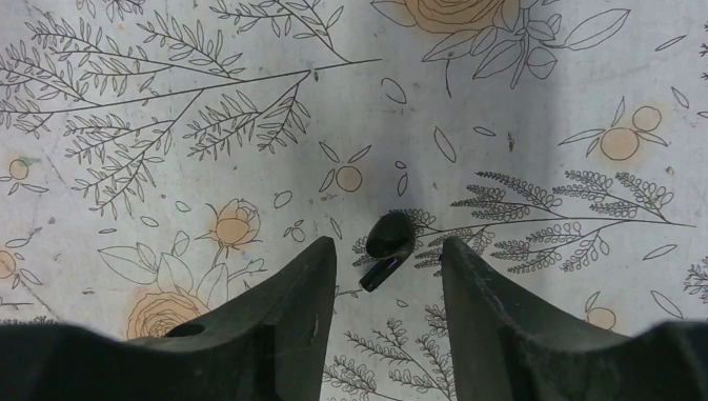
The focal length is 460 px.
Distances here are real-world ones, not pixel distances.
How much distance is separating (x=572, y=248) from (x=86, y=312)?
0.190 metres

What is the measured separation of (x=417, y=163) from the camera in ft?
0.504

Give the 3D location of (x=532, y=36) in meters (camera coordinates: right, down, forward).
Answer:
(0.056, -0.052, 0.138)

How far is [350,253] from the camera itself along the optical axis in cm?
16.5

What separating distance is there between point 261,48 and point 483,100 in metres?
0.077

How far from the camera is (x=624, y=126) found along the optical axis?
13.7 cm

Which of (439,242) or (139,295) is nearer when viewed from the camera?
(439,242)

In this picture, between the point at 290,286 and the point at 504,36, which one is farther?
the point at 504,36

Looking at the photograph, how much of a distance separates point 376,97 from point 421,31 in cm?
2.6

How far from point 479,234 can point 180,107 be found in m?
0.115

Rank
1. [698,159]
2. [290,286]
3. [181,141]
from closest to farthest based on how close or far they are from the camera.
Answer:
[290,286], [698,159], [181,141]

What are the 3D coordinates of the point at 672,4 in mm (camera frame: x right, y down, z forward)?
(96, -59, 128)

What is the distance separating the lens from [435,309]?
0.162 m

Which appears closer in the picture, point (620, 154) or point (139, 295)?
point (620, 154)

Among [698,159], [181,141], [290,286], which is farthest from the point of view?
[181,141]

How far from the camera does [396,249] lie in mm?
157

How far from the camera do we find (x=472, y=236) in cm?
15.4

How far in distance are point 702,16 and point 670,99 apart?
0.083 feet

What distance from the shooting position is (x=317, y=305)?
0.105 meters

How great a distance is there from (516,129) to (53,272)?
0.189 m

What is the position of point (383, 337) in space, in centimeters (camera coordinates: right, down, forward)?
(1.1, 5.0, 16.9)

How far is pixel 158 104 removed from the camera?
170 millimetres

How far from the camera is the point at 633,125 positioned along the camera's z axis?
13.6 cm
